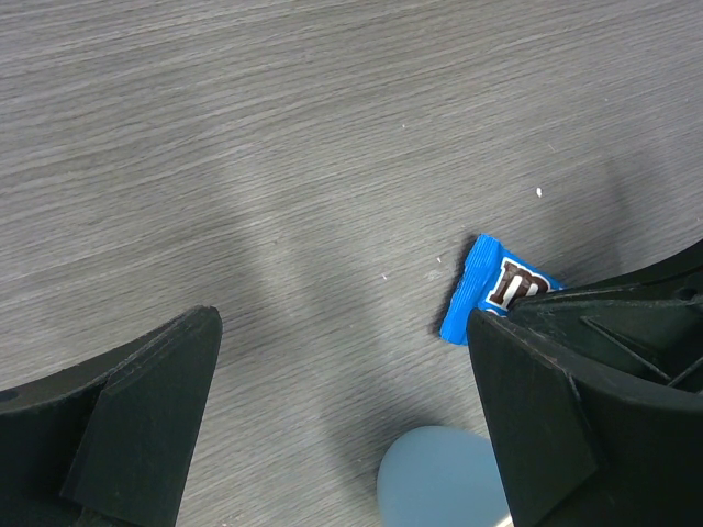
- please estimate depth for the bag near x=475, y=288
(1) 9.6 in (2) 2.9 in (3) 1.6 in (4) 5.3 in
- (1)
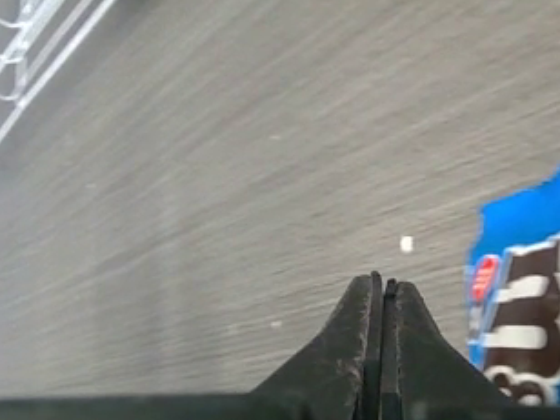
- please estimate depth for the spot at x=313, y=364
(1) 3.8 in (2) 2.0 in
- (1)
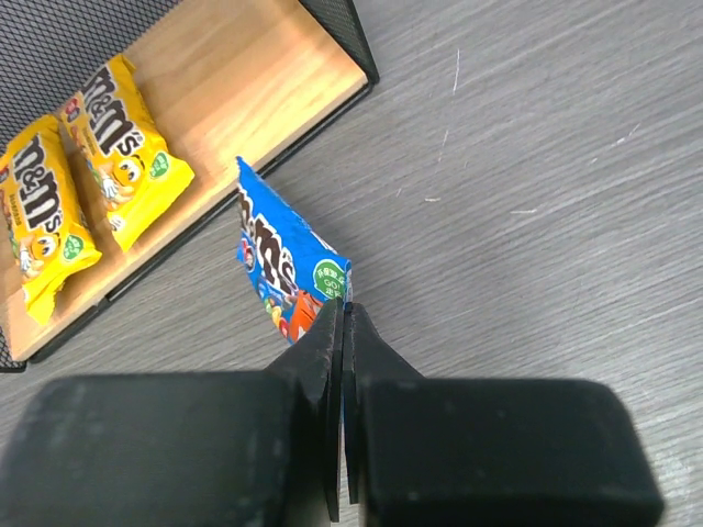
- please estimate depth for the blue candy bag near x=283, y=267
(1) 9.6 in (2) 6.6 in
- (2)
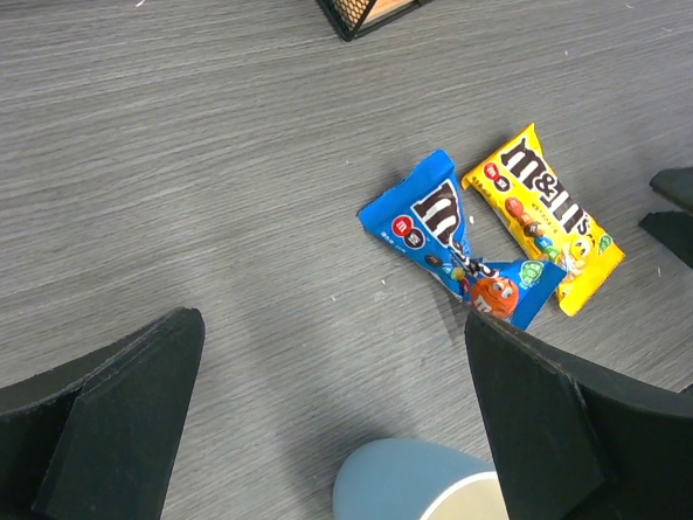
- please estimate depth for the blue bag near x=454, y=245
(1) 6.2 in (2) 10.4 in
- (2)
